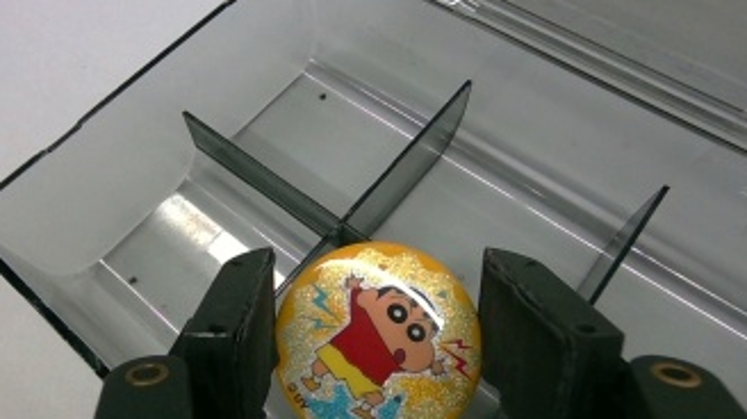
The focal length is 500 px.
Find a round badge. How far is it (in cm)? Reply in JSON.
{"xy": [379, 340], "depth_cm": 8.6}
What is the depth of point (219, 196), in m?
0.158
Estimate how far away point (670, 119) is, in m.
0.111
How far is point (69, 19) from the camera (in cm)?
20.2
